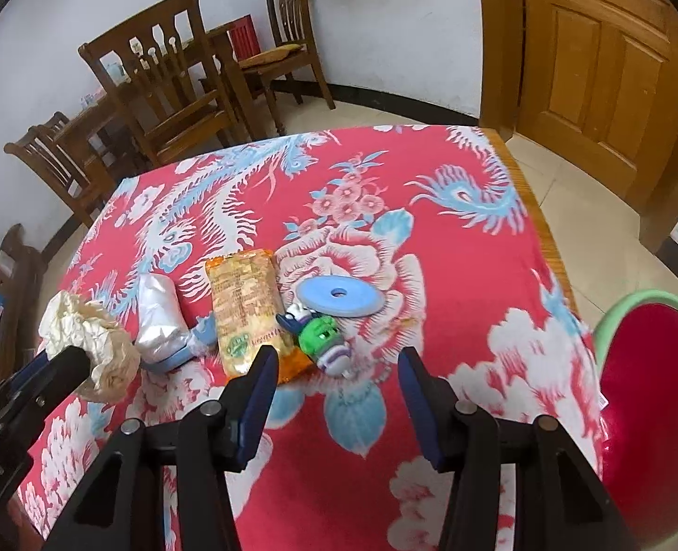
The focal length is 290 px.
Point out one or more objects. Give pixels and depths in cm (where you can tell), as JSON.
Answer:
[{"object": "orange snack wrapper", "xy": [244, 315], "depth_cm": 15.4}, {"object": "blue disc", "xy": [338, 296], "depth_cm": 16.9}, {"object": "silver foil packet", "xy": [158, 320], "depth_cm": 14.9}, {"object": "ball", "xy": [83, 334]}]

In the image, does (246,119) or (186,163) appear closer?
(186,163)

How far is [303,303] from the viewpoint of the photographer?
0.172 meters

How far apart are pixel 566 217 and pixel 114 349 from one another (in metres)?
1.212

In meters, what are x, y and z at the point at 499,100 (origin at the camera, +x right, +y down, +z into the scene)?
(0.653, -0.715, 0.879)

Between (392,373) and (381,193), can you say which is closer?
(392,373)

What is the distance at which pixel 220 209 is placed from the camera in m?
0.251

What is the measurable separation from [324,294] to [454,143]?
0.204 metres

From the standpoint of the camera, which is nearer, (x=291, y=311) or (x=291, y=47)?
(x=291, y=311)

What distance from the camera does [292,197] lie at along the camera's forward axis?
0.238 m

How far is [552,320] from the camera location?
13.4cm

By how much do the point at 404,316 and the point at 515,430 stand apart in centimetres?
9.6

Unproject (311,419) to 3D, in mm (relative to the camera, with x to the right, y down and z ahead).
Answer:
(-14, 74, 135)

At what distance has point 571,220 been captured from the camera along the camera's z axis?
79.4 centimetres

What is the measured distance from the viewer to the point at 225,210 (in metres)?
0.248

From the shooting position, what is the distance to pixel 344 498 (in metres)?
0.108

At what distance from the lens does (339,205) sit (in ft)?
0.726

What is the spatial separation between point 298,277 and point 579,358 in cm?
18.5
